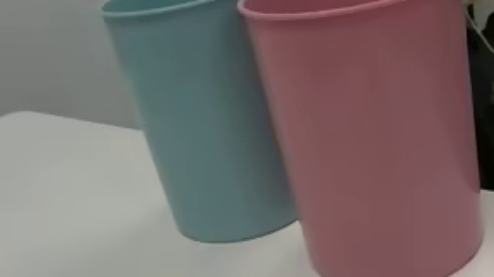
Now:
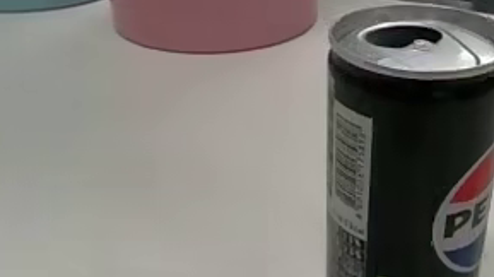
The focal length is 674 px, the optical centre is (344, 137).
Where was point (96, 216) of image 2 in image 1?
out of view
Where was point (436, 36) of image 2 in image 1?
out of view
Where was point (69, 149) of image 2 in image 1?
out of view
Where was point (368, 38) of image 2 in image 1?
out of view
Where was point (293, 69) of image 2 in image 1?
out of view
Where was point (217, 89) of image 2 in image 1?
out of view
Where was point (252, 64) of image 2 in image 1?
out of view
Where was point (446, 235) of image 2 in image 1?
out of view
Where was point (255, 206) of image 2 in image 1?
out of view
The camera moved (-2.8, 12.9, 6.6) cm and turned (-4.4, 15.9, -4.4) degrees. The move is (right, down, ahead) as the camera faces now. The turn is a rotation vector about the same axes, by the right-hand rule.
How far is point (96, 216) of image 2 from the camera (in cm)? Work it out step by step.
In image 1: out of view, so can't triangulate
Estimated depth: about 28.5 cm
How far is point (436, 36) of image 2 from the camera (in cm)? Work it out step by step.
In image 1: out of view, so can't triangulate
Estimated depth: about 19.6 cm
